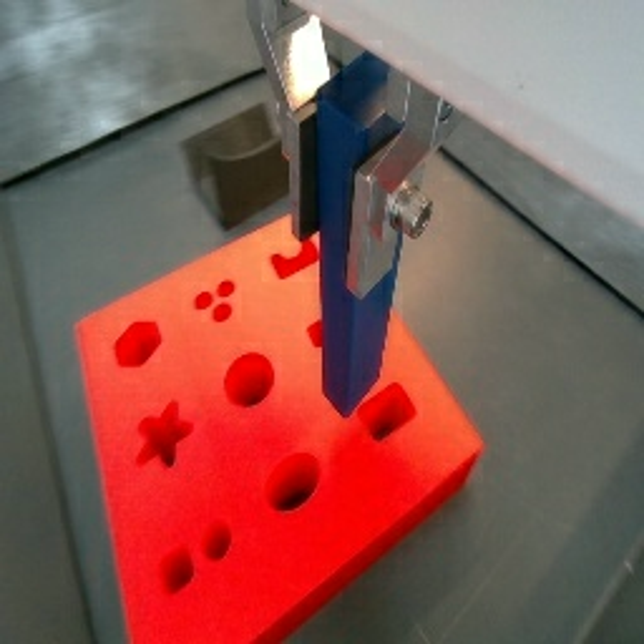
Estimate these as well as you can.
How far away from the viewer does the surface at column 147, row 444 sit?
Approximately 0.270 meters
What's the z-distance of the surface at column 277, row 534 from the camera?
Approximately 0.238 meters
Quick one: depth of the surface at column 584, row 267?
Approximately 0.407 meters
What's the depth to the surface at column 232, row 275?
Approximately 0.345 meters
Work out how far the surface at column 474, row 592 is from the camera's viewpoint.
Approximately 0.264 meters
